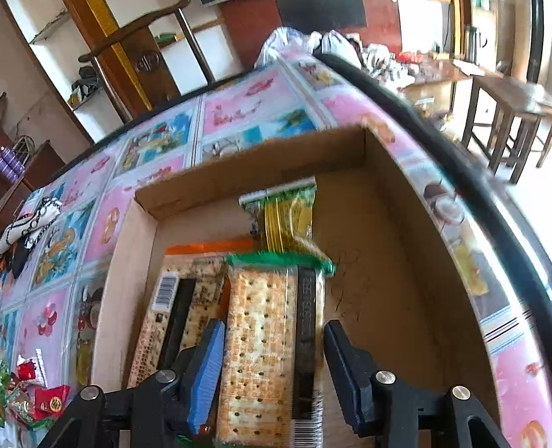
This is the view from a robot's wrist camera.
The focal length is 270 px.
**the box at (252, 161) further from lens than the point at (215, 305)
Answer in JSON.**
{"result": true}

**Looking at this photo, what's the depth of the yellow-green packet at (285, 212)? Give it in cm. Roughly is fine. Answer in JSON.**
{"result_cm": 16}

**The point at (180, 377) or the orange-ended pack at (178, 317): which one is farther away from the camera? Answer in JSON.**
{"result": "orange-ended pack at (178, 317)"}

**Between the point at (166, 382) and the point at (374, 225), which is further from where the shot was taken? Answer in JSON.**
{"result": "point at (374, 225)"}

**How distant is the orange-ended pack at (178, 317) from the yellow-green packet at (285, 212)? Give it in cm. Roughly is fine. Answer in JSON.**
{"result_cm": 9}

